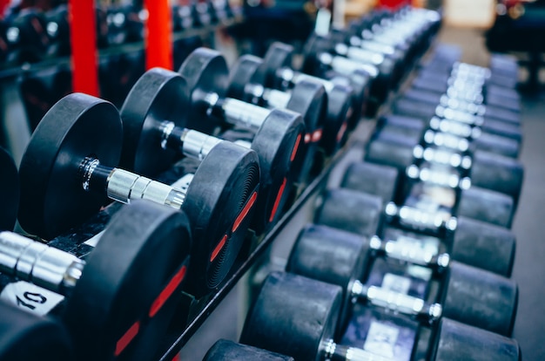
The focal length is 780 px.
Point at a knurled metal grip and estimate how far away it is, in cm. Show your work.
Pixel: (397, 302)
Opposite edges: (352, 288), (440, 315)
Size in the image = √((440 − 352)² + (315 − 288)²) = 92 px
Physical size ≈ 12.8 cm
Depth = focal length × physical size ÷ size in the image = 780 × 12.8 ÷ 92 = 108.5 cm
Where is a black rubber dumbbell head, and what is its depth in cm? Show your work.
Pixel: (63, 163)
Opposite edges: (36, 233), (95, 98)
Size in the image = √((95 − 36)² + (233 − 98)²) = 147 px
Physical size ≈ 16.0 cm
Depth = focal length × physical size ÷ size in the image = 780 × 16.0 ÷ 147 = 84.9 cm
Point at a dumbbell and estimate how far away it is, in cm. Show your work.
Pixel: (92, 180)
Opposite edges: (26, 151), (249, 221)
Size in the image = √((249 − 26)² + (221 − 151)²) = 234 px
Physical size ≈ 25.4 cm
Depth = focal length × physical size ÷ size in the image = 780 × 25.4 ÷ 234 = 84.7 cm
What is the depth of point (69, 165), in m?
0.861
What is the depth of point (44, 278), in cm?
75.7
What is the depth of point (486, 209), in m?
1.271
